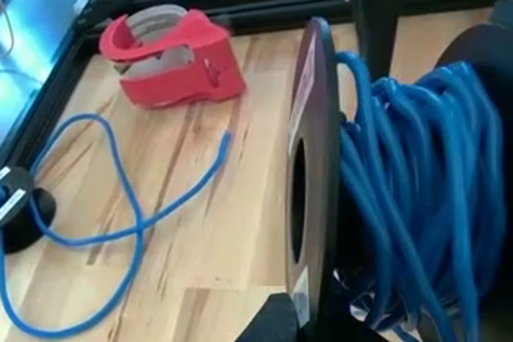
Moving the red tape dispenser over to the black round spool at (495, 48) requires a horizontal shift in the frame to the right.
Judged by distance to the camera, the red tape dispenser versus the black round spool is farther.
